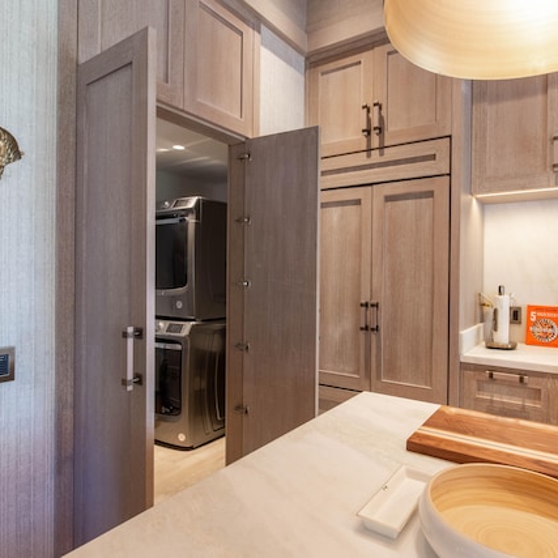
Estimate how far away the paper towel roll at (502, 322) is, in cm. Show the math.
Edges: (502, 293), (501, 345)
Real size ≈ 27.9 cm
Apparent size = sqrt((502 - 501)^2 + (345 - 293)^2) = 52 px
Focal length ≈ 400 px
Distance from the camera = focal length * real size / apparent size = 400 * 27.9 / 52 = 214.6 cm
